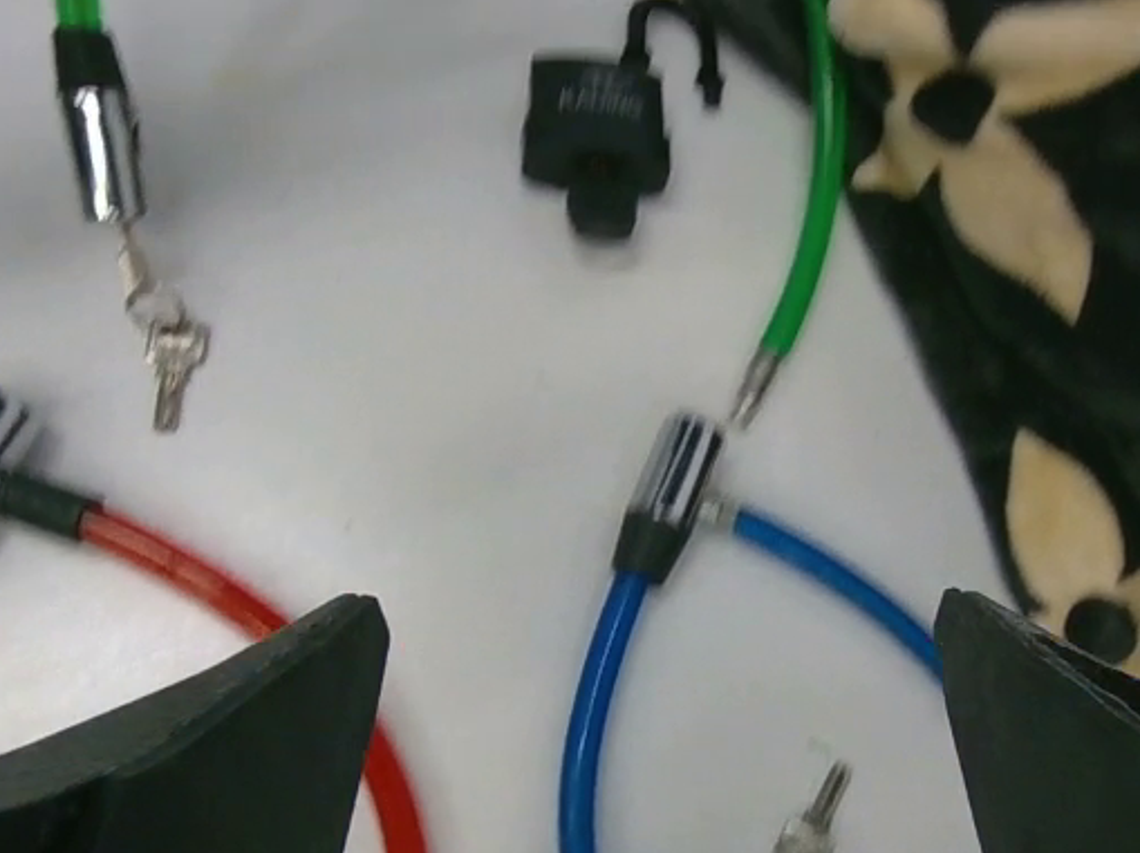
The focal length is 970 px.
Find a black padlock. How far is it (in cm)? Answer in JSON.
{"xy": [599, 124], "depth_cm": 36.1}
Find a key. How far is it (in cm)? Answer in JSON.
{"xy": [175, 341], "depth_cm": 32.9}
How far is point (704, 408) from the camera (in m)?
0.368
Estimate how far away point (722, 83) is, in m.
0.407
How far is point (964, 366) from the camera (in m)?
0.378
